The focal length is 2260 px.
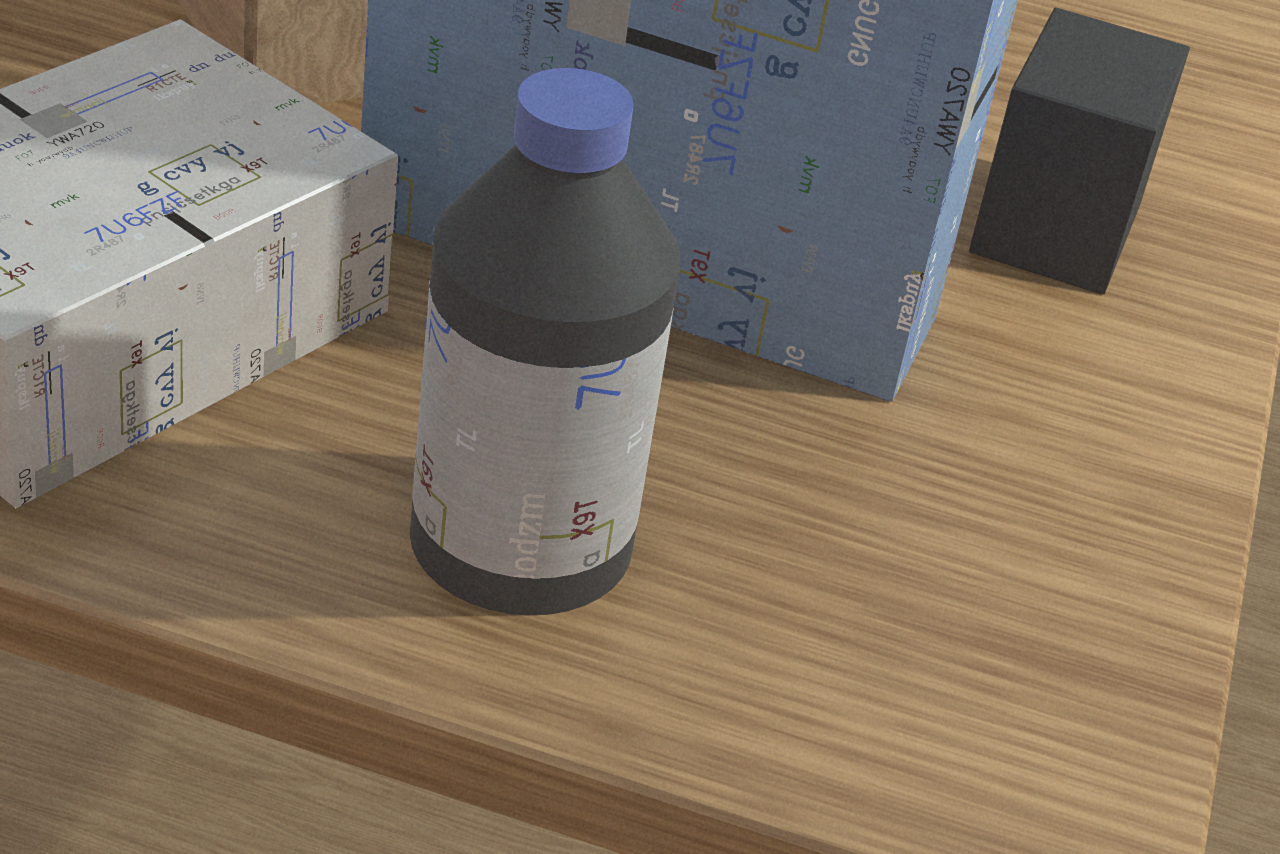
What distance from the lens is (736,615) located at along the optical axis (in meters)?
0.666

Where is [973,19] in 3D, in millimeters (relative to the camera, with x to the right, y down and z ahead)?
(98, -120, 664)

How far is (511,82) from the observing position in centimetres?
73.8

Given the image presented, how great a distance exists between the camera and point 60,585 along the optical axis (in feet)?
2.104

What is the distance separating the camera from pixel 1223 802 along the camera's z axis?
1807 mm

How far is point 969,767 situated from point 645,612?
0.104 metres

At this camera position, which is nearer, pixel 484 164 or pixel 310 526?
pixel 310 526

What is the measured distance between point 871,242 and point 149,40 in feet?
0.817

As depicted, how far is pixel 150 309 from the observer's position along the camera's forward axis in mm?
664

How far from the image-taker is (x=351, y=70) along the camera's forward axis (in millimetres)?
850

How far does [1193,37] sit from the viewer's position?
0.981m

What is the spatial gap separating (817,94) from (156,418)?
0.226 m

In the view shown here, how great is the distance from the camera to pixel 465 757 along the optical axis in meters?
0.624

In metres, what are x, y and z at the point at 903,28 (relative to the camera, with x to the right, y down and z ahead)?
(0.079, -0.119, 0.674)

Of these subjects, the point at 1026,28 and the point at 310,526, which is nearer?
the point at 310,526

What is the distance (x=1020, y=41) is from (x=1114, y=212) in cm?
18.3

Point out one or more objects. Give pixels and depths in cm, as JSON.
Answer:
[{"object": "bottle", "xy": [543, 359], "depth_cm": 59.6}]

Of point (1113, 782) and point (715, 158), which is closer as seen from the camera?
point (1113, 782)
